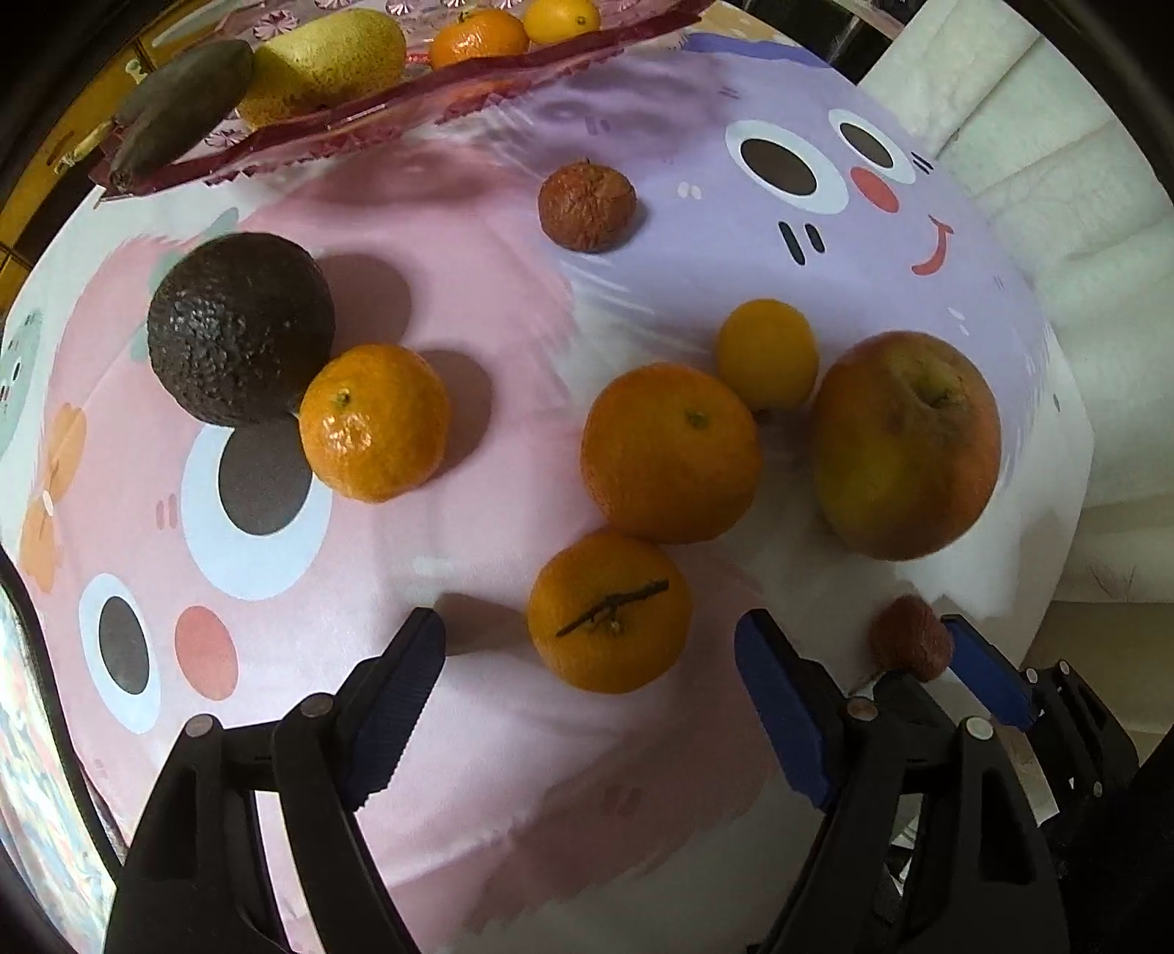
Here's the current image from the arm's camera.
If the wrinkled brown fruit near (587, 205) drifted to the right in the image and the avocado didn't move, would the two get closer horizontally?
no
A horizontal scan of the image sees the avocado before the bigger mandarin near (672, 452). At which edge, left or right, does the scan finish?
right
